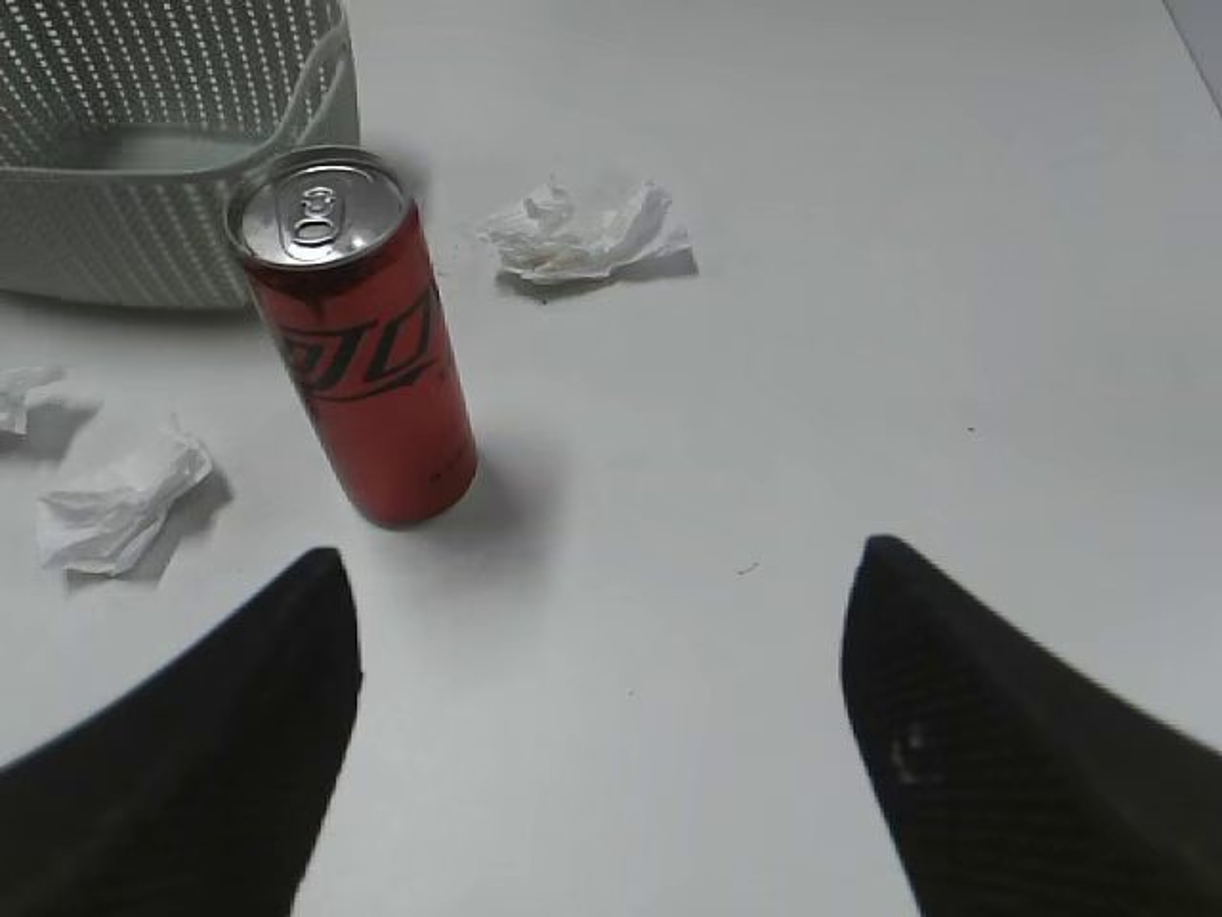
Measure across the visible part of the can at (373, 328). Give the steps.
True size: about 5.4 cm
Endpoints: (285, 365), (440, 301)
Size in the image = sqrt((440 - 285)^2 + (365 - 301)^2) = 168 px
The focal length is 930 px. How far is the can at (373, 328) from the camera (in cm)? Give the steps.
Depth = focal length * true size / size in the image = 930 * 5.4 / 168 = 29.9 cm
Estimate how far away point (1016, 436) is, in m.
0.40
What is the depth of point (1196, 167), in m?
0.50
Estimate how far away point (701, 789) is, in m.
0.32
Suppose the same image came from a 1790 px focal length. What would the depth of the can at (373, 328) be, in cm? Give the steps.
Depth = focal length * true size / size in the image = 1790 * 5.4 / 168 = 57.5 cm
